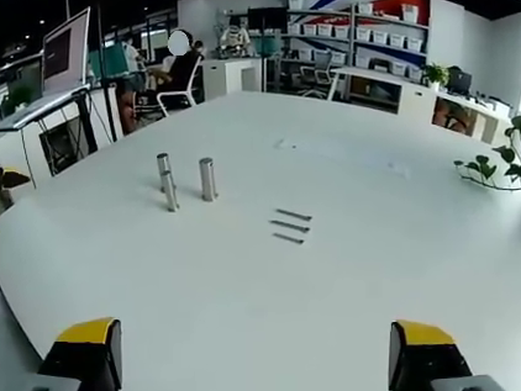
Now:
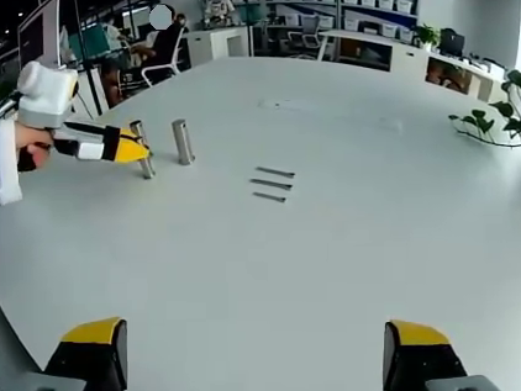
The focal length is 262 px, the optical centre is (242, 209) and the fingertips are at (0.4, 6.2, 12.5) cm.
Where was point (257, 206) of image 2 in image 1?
[276, 247]
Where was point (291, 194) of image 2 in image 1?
[309, 236]
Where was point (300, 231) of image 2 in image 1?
[316, 271]
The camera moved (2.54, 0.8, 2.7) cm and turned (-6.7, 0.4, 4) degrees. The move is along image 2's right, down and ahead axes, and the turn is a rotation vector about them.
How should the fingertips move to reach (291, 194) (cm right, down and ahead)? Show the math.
In image 1: (309, 236)
Lens distortion: too large to triangulate
Estimated depth ≈ 30.2 cm
Right of the camera ≈ 5.8 cm
Down from the camera ≈ -1.7 cm
From the fingertips = (right, down, depth) - fingertips = (5.8, -1.7, 30.2) - (0.4, 6.2, 12.5) = (5.4, -7.9, 17.7) cm
Between the fingers? no
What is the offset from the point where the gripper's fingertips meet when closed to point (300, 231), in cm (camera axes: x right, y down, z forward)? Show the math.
In image 1: (316, 271)
Lens distortion: too large to triangulate
Estimated depth ≈ 25.9 cm
Right of the camera = (x - centre x) × depth / focal length = (300 - 242) × 25.9 / 262 = 5.7 cm
Down from the camera = (y - centre y) × depth / focal length = (231 - 209) × 25.9 / 262 = 2.2 cm
From the fingertips = (right, down, depth) - fingertips = (5.7, 2.2, 25.9) - (0.4, 6.2, 12.5) = (5.3, -4.0, 13.4) cm
Between the fingers? no
